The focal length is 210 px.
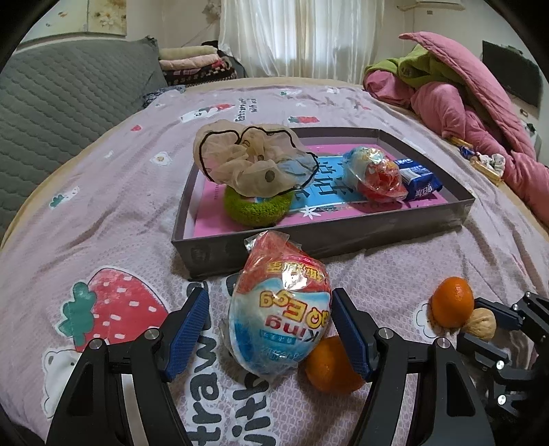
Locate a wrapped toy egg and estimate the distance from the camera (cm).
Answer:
[280,309], 8.6 cm

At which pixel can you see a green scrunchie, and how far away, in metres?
(254,209), 0.164 metres

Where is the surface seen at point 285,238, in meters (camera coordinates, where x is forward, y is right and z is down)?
(0.123, 0.008, 0.002)

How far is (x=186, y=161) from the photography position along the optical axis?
0.940ft

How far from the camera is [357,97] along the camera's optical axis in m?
0.633

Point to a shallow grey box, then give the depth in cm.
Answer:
(343,237), 14.7 cm

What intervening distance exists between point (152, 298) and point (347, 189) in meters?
0.209

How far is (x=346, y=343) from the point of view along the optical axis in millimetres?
84

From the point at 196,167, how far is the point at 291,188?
0.121 m

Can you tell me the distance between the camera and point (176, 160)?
28.8 centimetres

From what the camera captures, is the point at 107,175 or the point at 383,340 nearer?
the point at 383,340

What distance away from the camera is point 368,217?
0.449 feet

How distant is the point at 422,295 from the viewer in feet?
0.424

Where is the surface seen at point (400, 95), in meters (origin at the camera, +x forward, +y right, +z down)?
(0.660, 0.578, -0.626)

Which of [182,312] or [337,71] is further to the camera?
[337,71]

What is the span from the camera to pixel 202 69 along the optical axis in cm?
130.4

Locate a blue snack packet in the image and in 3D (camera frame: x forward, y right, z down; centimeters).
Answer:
[419, 178], at (18.5, 16.2, -6.1)

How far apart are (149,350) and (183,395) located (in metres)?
0.055

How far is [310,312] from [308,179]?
0.122m

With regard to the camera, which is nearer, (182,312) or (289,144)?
(182,312)

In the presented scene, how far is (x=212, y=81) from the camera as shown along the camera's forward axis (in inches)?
56.05
